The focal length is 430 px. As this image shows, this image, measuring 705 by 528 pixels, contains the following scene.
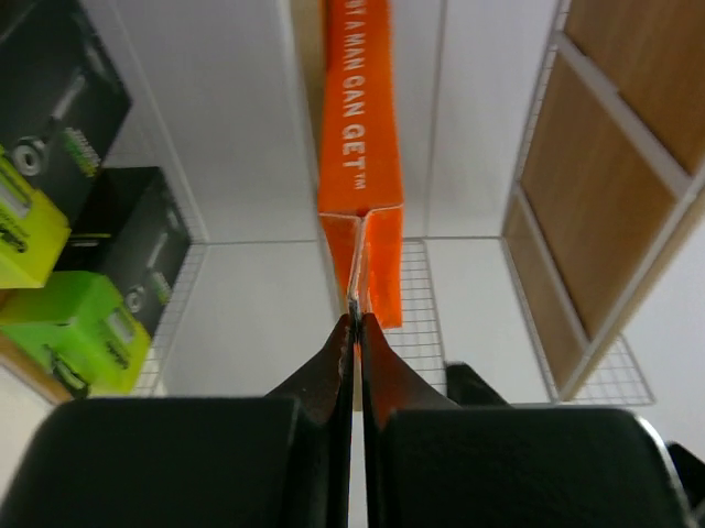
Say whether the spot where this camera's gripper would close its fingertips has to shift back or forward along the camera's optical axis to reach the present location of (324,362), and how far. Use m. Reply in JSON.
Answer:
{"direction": "back", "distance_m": 0.050}

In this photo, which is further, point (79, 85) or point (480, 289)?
point (480, 289)

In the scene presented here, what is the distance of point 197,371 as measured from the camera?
385mm

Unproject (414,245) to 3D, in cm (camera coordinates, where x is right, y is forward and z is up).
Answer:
(6.0, 46.4, 2.1)

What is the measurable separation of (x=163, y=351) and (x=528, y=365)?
0.318 m

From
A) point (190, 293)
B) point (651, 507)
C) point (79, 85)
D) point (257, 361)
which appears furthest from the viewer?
point (190, 293)

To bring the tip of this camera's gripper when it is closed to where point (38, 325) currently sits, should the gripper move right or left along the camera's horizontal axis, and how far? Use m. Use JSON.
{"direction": "left", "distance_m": 0.207}

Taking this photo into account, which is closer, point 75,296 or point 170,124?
point 75,296

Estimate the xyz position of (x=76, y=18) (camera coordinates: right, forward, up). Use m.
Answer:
(-0.187, 0.283, 0.164)

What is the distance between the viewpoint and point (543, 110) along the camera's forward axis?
0.350m

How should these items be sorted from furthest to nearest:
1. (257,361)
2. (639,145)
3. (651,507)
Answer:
(257,361), (639,145), (651,507)

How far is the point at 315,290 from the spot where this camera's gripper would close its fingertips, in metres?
0.297

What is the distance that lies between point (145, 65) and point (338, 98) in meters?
0.275

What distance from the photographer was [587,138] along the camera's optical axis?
0.920 ft

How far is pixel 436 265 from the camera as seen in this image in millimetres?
445

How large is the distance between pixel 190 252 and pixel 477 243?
1.007 feet

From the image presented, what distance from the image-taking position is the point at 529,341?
38.4 cm

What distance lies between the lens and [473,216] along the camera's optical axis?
44.9 cm

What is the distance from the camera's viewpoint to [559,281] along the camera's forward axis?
326 millimetres

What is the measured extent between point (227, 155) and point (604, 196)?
0.311 m

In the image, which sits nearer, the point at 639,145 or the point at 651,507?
the point at 651,507

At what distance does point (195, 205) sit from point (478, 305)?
11.75 inches

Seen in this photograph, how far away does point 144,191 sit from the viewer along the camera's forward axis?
372mm

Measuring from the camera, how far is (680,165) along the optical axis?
19.7 centimetres

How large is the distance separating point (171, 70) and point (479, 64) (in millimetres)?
246

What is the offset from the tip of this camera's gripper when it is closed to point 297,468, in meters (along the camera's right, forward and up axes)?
(-0.004, -0.110, 0.000)

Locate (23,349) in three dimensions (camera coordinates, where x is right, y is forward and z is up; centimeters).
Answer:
(-23.0, 29.4, -5.7)
